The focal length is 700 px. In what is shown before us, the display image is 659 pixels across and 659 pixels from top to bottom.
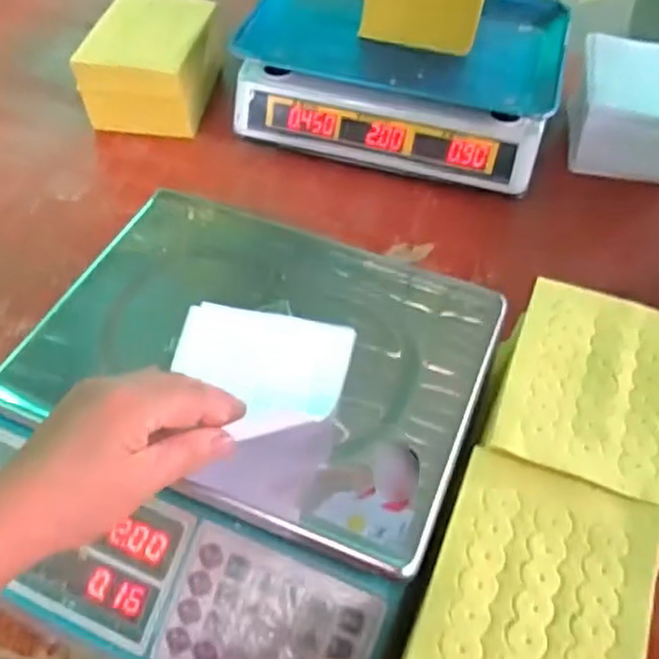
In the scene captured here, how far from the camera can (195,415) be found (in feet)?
1.211

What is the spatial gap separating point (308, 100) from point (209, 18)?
0.584 ft

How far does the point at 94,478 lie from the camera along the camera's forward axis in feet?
1.082

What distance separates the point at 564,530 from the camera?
41.2 cm

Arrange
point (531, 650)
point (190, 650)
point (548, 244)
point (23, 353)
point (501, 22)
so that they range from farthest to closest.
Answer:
point (501, 22) > point (548, 244) > point (23, 353) > point (190, 650) > point (531, 650)

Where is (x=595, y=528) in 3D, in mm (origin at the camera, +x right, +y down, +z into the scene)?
(154, 115, 412)

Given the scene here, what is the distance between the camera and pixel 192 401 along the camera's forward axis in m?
0.370

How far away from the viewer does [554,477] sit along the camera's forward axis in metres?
0.431

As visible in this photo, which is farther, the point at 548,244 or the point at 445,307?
the point at 548,244

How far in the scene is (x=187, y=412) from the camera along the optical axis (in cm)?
36.6

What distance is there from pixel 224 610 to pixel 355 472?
111 mm

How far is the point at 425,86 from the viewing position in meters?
0.705

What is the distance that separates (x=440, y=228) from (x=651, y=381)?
295 millimetres

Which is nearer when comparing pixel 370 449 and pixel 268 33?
pixel 370 449

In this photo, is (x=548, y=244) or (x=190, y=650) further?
(x=548, y=244)

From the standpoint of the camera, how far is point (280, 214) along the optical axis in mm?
705

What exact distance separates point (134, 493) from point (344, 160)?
1.691ft

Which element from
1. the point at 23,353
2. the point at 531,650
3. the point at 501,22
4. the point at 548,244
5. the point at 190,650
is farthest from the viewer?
the point at 501,22

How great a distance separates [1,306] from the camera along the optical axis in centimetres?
62.2

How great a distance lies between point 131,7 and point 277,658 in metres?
0.697

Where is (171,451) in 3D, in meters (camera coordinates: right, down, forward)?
(-0.080, 0.062, 0.357)

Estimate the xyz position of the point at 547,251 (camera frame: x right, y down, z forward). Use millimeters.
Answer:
(212, -75, 690)
